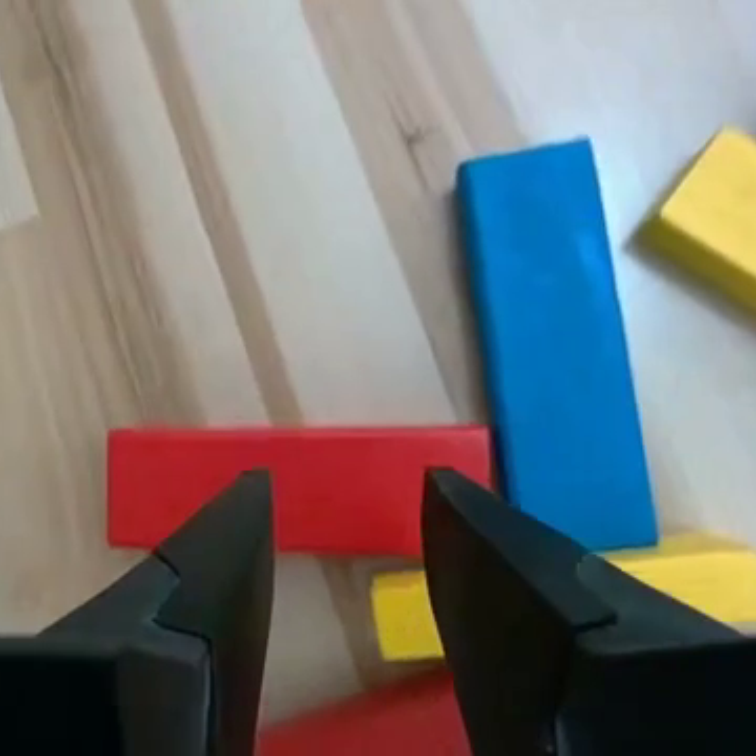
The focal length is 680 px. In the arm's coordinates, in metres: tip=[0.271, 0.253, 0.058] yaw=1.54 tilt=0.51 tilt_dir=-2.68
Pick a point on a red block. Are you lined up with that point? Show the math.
Red block: at (301, 490)
Going straight down, the gripper lands at: (376, 480)
Offset right in the image ~ -0.017 m
Offset up in the image ~ -0.002 m
Image right, in the arm's axes = (cos(yaw), sin(yaw)) = (cos(1.54), sin(1.54)) = (0.031, 1.000)
Image up, in the arm's axes = (-sin(yaw), cos(yaw)) = (-1.000, 0.031)
Move = offset right * image right + offset up * image up = -0.017 * (0.031, 1.000) + (-0.002) * (-1.000, 0.031) = (0.001, -0.017) m
Target = tip + move = (0.271, 0.253) + (0.001, -0.017) = (0.272, 0.236) m
Length of the move = sqrt(0.001**2 + (-0.017)**2) = 0.017 m
Lined up (within 0.02 m)? 0.017 < 0.02, so yes
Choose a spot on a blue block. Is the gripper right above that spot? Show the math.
Blue block: at (557, 334)
Going straight down, the gripper lands at: (376, 480)
Offset right in the image ~ 0.040 m
Offset up in the image ~ 0.032 m
Image right, in the arm's axes = (cos(yaw), sin(yaw)) = (cos(1.54), sin(1.54)) = (0.031, 1.000)
Image up, in the arm's axes = (-sin(yaw), cos(yaw)) = (-1.000, 0.031)
Move = offset right * image right + offset up * image up = 0.040 * (0.031, 1.000) + 0.032 * (-1.000, 0.031) = (-0.031, 0.041) m
Target = tip + move = (0.271, 0.253) + (-0.031, 0.041) = (0.240, 0.294) m
Length of the move = sqrt((-0.031)**2 + 0.041**2) = 0.051 m
Lined up (within 0.02 m)? 0.051 >= 0.02, so no
